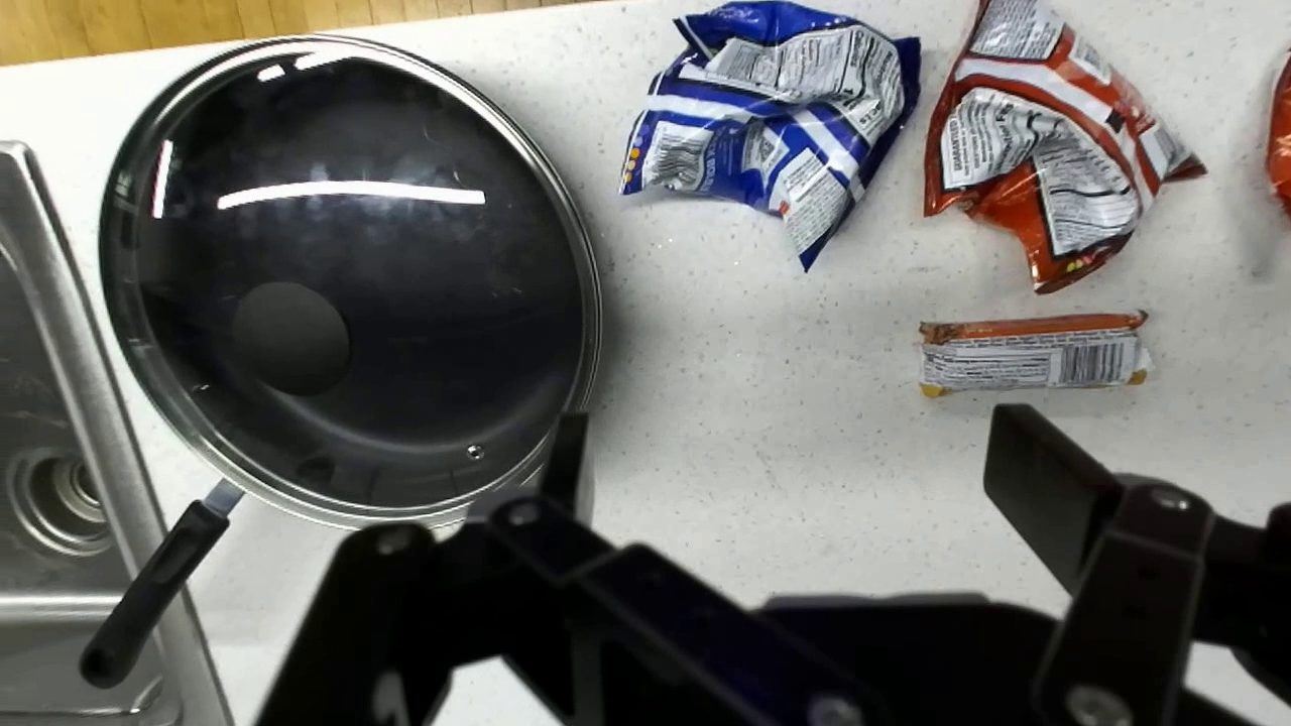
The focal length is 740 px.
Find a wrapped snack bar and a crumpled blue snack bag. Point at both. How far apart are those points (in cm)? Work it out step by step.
Wrapped snack bar: at (1040, 353), depth ≈ 41.9 cm
Crumpled blue snack bag: at (777, 120), depth ≈ 38.1 cm
Gap across the image ≈ 19.6 cm
Depth gap = 41.9 − 38.1 = 3.8 cm
Distance = √(gap across the image² + depth gap²) = √(19.6² + 3.8²) = 20.0 cm
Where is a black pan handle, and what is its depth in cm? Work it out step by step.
Position in the image: (156, 594)
Edge pixels: (90, 684), (231, 482)
Span in the image = √((231 − 90)² + (684 − 482)²) = 246 px
Actual span ≈ 15.6 cm
Depth = focal length × actual span ÷ span in the image = 740 × 15.6 ÷ 246 = 46.9 cm
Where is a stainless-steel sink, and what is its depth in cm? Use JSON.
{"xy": [90, 372], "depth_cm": 50.1}
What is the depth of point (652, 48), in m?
0.408
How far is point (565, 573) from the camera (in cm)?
9.7
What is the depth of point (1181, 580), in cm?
9.1
